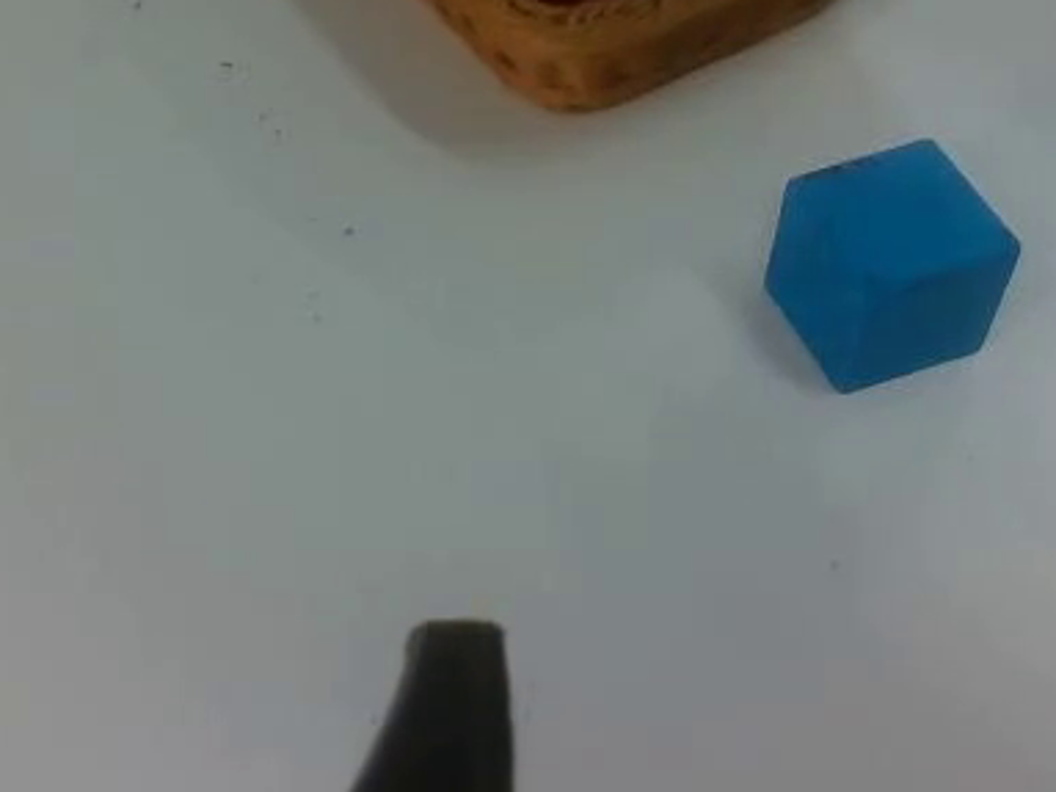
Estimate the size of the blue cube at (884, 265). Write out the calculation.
Physical span: about 7.3 cm
Opposite edges: (776, 300), (1007, 226)
Span in pixels = sqrt((1007 - 776)^2 + (300 - 226)^2) = 243 px
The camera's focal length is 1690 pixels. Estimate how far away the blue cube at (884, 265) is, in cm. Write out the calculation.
Depth = focal length * physical span / span in pixels = 1690 * 7.3 / 243 = 50.8 cm
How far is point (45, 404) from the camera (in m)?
0.52
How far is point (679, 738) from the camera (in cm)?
44.6
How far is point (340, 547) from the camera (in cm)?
48.6
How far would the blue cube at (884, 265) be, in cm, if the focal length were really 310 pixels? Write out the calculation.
Depth = focal length * physical span / span in pixels = 310 * 7.3 / 243 = 9.3 cm
